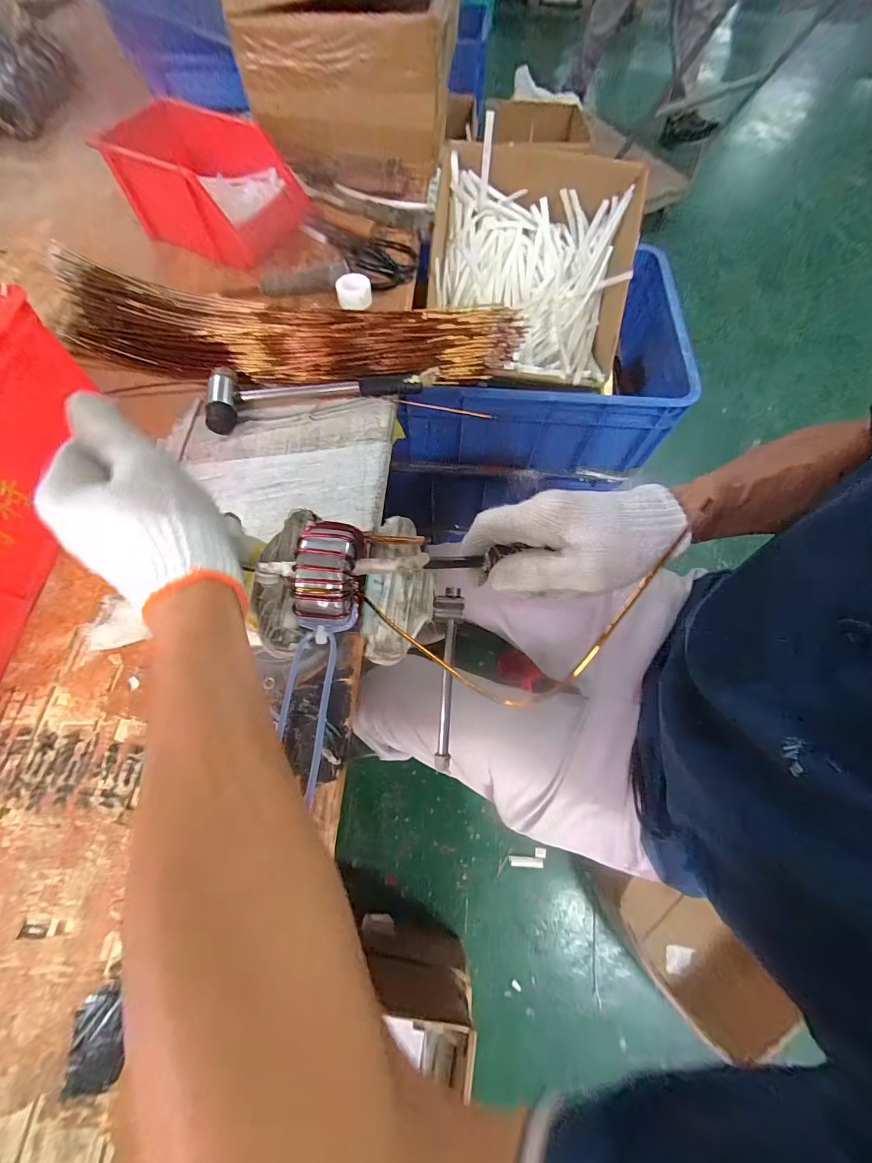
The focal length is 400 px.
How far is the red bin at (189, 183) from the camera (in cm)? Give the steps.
Edges: (152, 101), (260, 264)
Real size: about 28.0 cm
Size in the image = sqrt((260 - 152)^2 + (264 - 101)^2) = 196 px
Depth = focal length * real size / size in the image = 400 * 28.0 / 196 = 57.1 cm
